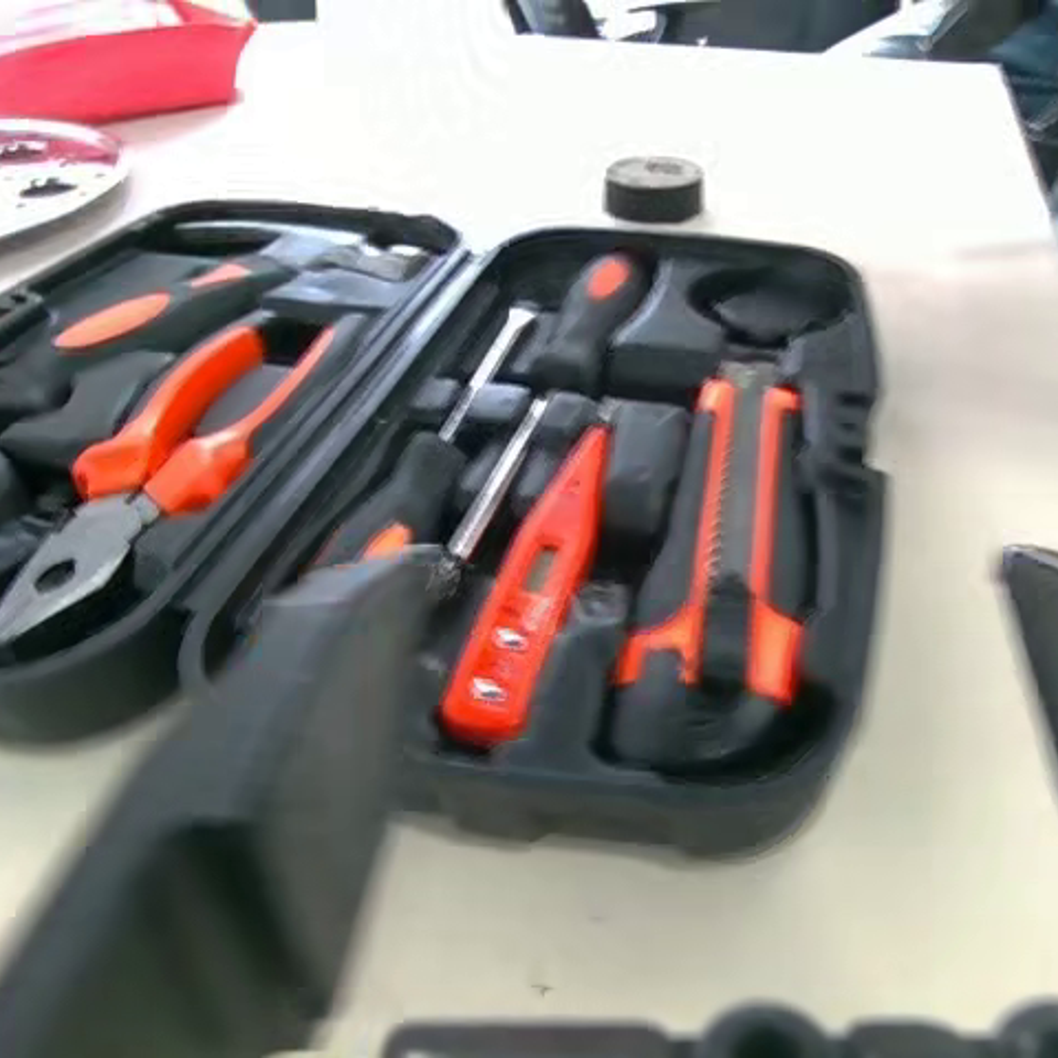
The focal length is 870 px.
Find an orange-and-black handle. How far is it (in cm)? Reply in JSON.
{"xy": [710, 655], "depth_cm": 18.3}
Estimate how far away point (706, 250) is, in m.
0.320
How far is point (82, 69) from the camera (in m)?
0.471
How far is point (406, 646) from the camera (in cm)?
9.8
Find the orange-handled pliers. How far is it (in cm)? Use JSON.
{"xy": [153, 472], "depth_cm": 22.2}
